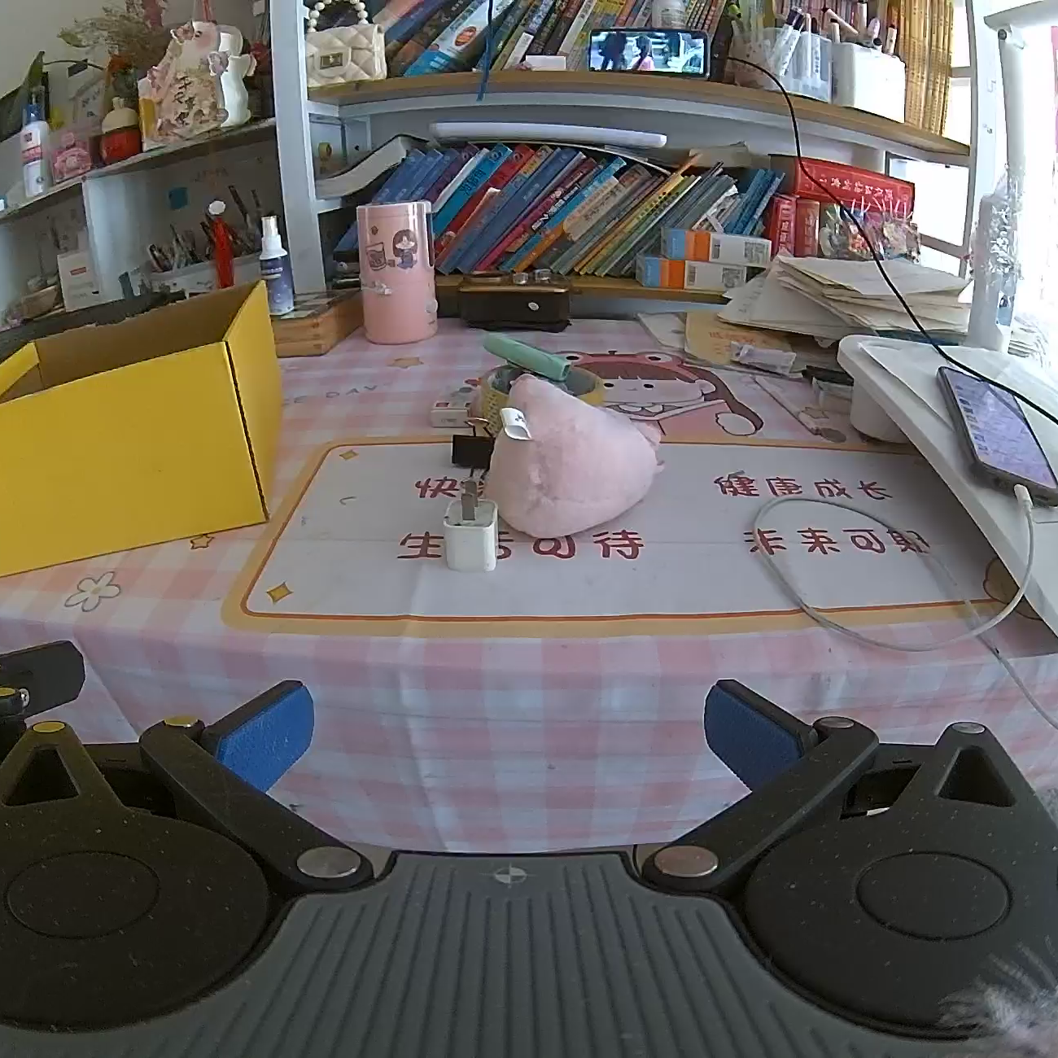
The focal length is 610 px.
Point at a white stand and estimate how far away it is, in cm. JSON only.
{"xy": [1016, 504], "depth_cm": 27.2}
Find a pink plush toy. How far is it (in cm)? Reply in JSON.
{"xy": [569, 476], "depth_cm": 30.0}
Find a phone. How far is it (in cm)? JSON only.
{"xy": [996, 431], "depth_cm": 31.4}
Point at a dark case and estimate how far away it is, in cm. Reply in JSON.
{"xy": [516, 308], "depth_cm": 66.2}
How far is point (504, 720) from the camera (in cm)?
27.3
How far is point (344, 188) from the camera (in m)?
0.685
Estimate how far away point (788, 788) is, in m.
0.067
